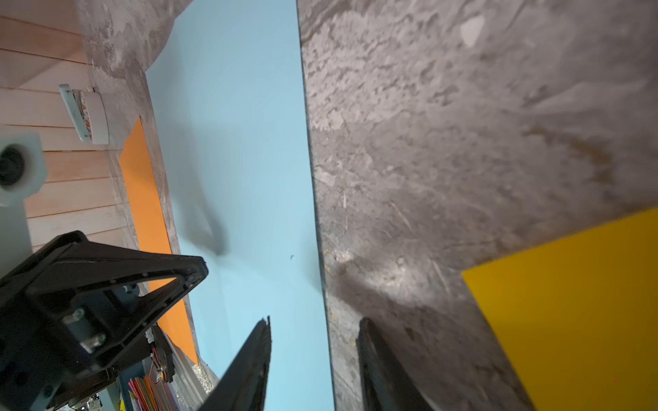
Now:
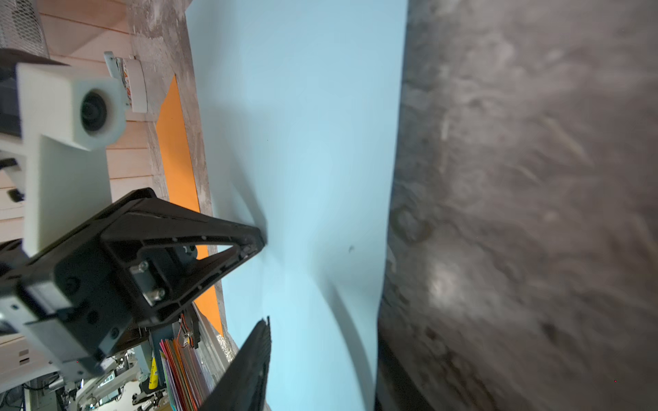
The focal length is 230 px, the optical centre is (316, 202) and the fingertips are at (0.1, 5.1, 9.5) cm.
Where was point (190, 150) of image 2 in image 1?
[157, 185]
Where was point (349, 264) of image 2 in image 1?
[293, 270]
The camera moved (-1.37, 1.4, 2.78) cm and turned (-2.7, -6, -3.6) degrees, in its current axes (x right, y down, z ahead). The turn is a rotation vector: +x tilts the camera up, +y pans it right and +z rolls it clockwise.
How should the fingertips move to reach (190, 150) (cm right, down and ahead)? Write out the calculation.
In image 1: (157, 185)
Lens distortion: small, but non-square pixels can throw off triangulation
Depth ~ 25.6 cm
Right of the camera ~ -14.0 cm
Down from the camera ~ -5.4 cm
From the fingertips = (right, down, depth) - fingertips = (-14.0, -5.4, 25.6) - (0.1, 5.1, 9.5) = (-14.1, -10.5, 16.1) cm
Between the fingers? no
